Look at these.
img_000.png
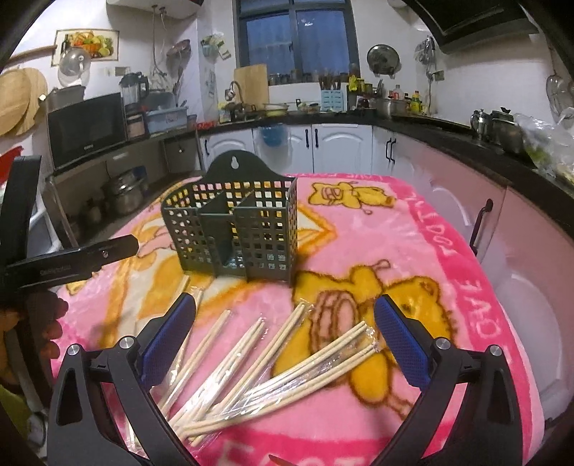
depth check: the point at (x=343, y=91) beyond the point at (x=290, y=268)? Yes
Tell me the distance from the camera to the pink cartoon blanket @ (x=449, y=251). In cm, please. 28.9 cm
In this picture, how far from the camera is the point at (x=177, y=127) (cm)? 127.9 cm
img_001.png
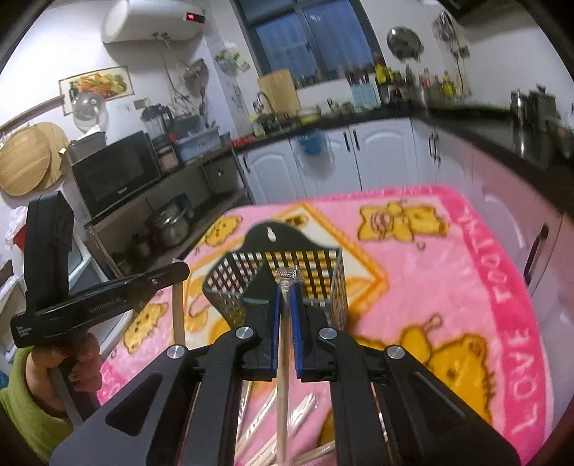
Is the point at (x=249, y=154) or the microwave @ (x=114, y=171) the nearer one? The microwave @ (x=114, y=171)
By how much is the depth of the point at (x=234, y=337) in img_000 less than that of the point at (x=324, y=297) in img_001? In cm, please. 8.6 cm
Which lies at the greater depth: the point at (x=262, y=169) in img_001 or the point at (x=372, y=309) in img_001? The point at (x=262, y=169) in img_001
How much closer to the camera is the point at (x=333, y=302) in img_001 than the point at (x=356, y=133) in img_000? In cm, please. 107.6 cm
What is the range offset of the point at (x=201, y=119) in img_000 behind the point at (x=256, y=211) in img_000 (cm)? 141.0 cm
